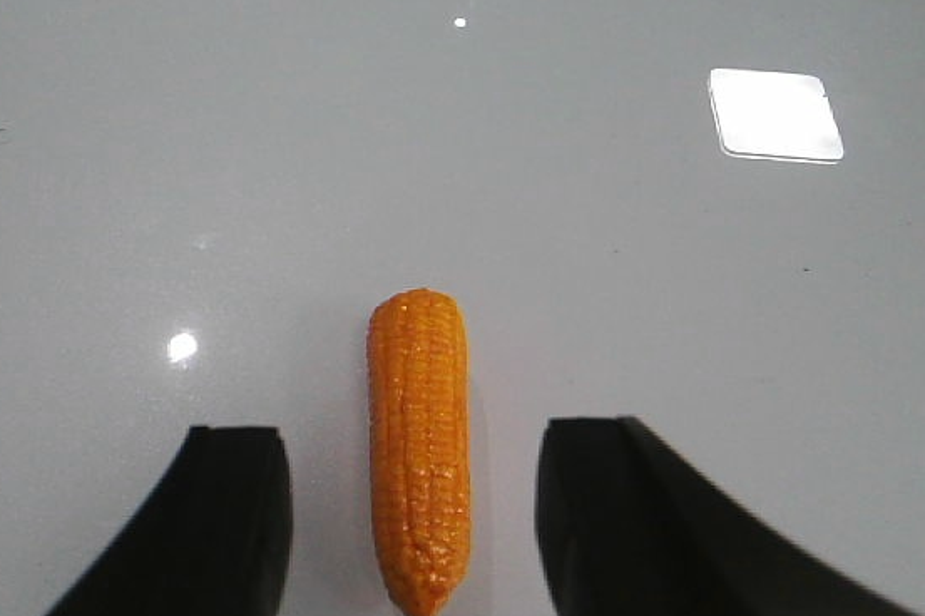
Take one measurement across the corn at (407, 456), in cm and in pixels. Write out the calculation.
Physical size ≈ 3.7 cm
Endpoints: (372, 458), (467, 455)
Apparent size = √((467 - 372)² + (458 - 455)²) = 95 px
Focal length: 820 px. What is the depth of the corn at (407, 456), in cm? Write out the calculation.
Depth = focal length · physical size / apparent size = 820 · 3.7 / 95 = 31.9 cm
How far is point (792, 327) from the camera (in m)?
0.411
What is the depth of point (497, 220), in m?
0.444
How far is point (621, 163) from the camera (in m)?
0.473
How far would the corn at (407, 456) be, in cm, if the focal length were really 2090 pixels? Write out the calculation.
Depth = focal length · physical size / apparent size = 2090 · 3.7 / 95 = 81.4 cm
